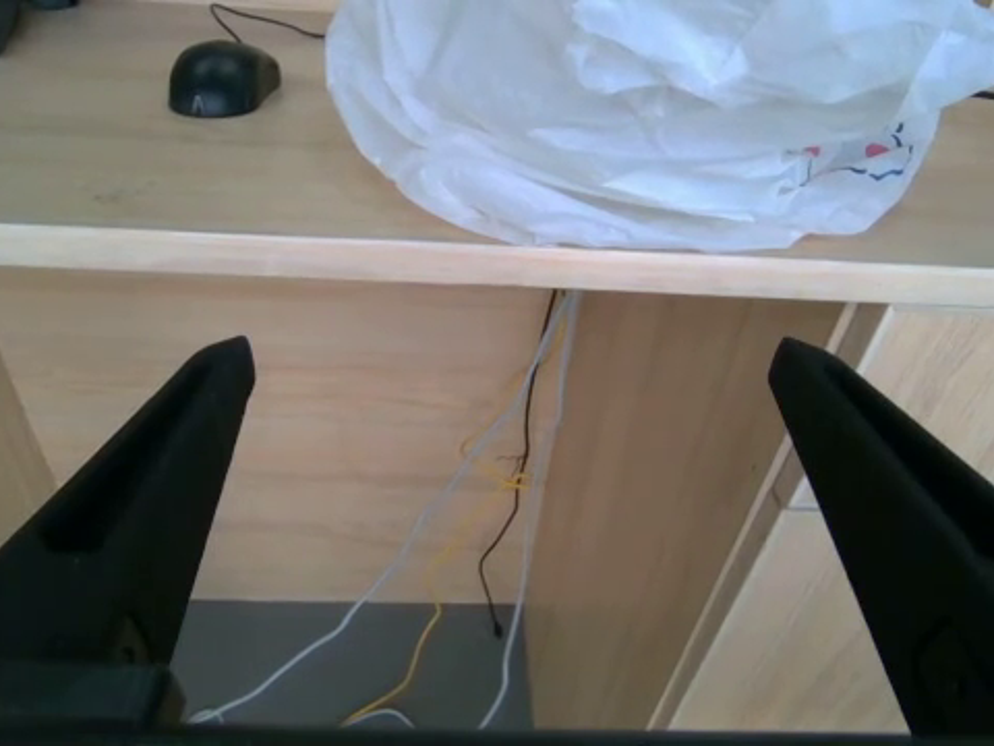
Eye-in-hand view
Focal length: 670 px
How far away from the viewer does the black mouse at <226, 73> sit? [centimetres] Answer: 37.5 centimetres
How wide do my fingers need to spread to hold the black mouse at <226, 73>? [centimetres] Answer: 6.4 centimetres
